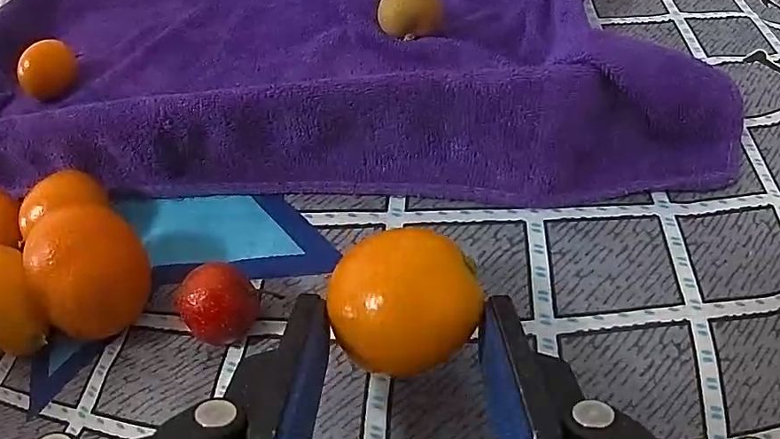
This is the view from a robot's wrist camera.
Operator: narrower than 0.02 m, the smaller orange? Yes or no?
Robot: no
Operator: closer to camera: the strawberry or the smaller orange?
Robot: the smaller orange
